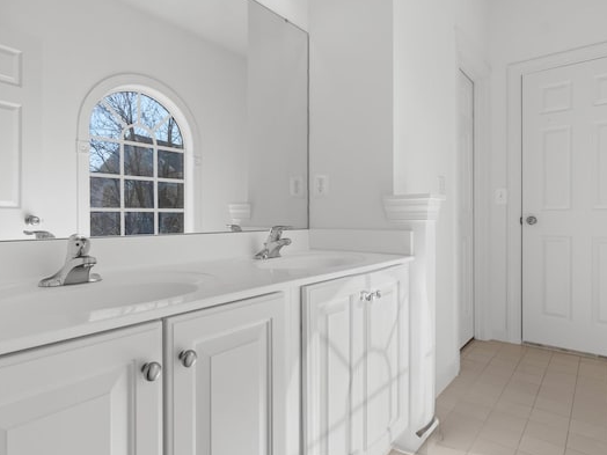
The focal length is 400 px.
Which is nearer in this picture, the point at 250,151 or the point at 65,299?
the point at 65,299

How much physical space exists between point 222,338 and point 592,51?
316 centimetres

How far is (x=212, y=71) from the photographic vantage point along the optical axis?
5.06 ft

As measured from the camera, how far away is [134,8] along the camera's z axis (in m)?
1.26

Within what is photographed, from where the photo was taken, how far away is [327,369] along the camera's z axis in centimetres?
116

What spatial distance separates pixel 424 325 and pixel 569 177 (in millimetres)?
1905

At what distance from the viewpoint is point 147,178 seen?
1.30 m

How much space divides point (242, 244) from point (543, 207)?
237cm

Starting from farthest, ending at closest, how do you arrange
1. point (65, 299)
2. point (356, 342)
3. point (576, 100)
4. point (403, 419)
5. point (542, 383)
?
point (576, 100), point (542, 383), point (403, 419), point (356, 342), point (65, 299)

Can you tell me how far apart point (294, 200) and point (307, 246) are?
23 centimetres

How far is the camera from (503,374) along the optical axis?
2.48 metres

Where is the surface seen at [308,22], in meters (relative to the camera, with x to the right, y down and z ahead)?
(0.02, -1.03, 2.04)

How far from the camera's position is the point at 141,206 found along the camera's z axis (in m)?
1.28

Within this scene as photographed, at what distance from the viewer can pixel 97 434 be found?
61cm

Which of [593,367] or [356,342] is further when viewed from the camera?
[593,367]

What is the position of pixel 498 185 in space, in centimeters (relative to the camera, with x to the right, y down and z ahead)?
(147, -31, 309)

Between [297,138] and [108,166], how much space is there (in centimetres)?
100

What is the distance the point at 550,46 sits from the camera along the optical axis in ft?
9.49

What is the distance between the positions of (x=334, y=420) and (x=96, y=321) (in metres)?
0.84

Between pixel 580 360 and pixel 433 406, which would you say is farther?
pixel 580 360

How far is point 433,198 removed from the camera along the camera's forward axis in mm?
1649

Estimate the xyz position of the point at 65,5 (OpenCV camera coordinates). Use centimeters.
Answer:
(-66, -61, 109)

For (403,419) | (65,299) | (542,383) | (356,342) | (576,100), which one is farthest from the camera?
(576,100)
